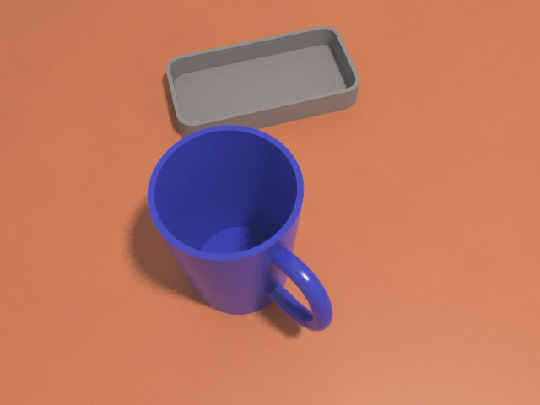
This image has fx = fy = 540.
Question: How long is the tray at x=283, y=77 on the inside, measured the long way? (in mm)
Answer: 127

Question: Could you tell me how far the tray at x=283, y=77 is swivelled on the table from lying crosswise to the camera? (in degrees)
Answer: 15

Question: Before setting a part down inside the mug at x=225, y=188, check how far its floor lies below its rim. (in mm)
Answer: 95

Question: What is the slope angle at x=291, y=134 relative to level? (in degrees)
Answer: 0

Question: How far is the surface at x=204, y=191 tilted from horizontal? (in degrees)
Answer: 86

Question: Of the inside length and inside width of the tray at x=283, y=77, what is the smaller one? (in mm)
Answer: 61

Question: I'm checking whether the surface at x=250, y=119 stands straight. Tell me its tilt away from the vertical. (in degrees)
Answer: 0

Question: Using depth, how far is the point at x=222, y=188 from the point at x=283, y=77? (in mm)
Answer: 137

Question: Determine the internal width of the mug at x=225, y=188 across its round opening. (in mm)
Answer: 67

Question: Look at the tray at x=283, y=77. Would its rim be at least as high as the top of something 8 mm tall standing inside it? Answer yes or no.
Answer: Yes

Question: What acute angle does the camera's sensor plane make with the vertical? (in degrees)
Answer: 61

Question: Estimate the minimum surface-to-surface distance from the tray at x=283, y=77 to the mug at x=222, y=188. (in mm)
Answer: 69

